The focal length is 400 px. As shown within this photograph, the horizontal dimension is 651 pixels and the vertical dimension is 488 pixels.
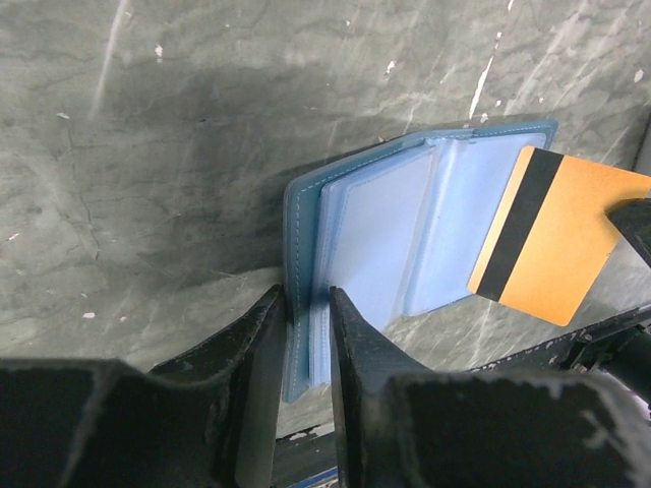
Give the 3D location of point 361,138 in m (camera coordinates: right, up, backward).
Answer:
(0.014, 0.041, -0.150)

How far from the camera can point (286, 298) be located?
144 millimetres

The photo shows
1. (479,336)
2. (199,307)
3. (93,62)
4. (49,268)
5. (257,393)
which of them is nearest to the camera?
(257,393)

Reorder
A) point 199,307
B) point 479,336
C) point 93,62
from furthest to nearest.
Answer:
point 479,336, point 199,307, point 93,62

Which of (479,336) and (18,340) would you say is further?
(479,336)

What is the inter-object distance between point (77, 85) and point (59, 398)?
0.315ft

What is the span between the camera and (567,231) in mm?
187

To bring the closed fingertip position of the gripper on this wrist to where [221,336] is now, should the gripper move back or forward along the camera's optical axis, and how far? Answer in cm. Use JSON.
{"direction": "back", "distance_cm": 5.4}

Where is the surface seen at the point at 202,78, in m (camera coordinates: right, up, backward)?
(-0.035, 0.048, -0.113)

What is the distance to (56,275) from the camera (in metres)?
0.123

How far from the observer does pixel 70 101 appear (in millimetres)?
101

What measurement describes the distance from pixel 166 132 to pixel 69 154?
26 mm

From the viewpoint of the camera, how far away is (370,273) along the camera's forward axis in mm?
163

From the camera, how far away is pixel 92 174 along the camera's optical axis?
11.3cm

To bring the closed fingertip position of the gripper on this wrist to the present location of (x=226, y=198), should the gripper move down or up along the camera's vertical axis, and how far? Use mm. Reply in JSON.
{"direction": "up", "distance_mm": 35}

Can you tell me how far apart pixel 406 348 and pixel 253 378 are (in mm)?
193

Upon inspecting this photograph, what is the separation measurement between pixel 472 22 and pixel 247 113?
0.299 feet

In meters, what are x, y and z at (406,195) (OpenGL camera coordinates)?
(0.031, 0.019, -0.152)

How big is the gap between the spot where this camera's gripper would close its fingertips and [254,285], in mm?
33

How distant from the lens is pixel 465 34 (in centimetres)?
14.7

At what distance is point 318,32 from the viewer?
0.122m

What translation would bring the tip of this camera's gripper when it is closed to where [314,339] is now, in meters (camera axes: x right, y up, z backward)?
(-0.005, -0.017, -0.007)

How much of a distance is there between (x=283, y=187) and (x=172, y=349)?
80 mm

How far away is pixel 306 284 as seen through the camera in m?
0.141

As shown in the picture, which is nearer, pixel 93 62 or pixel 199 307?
pixel 93 62

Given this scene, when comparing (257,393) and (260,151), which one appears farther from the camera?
(260,151)

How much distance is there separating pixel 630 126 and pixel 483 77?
13.9cm
